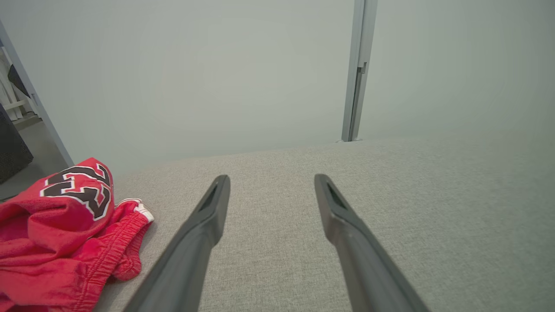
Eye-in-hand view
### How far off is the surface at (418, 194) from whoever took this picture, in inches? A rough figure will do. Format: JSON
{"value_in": 11}

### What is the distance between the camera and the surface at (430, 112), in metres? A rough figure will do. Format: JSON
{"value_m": 0.78}

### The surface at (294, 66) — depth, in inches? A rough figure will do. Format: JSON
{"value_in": 25}

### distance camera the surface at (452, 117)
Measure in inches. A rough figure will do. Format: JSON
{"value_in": 31}

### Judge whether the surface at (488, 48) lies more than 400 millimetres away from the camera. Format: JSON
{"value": true}

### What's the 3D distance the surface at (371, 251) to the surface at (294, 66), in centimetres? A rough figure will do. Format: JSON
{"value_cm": 67}

